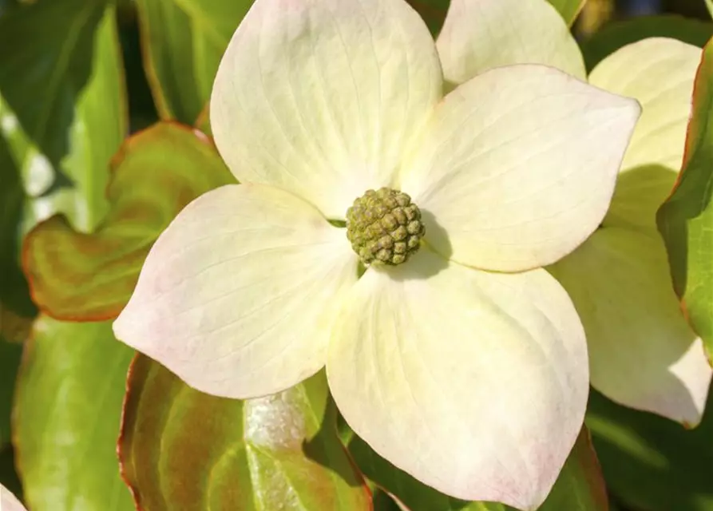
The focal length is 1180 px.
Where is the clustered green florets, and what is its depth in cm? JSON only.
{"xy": [384, 227], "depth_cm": 14.0}
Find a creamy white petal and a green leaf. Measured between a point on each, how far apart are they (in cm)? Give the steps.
Creamy white petal: at (241, 292), depth ≈ 13.9 cm
Green leaf: at (125, 226), depth ≈ 17.2 cm
Gap in the image plane ≈ 2.2 cm
Depth gap = 17.2 − 13.9 = 3.3 cm
Straight-line distance = √(gap in the image plane² + depth gap²) = √(2.2² + 3.3²) = 4.0 cm
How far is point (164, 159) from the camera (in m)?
0.171
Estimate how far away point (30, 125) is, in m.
0.197
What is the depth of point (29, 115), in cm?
19.7
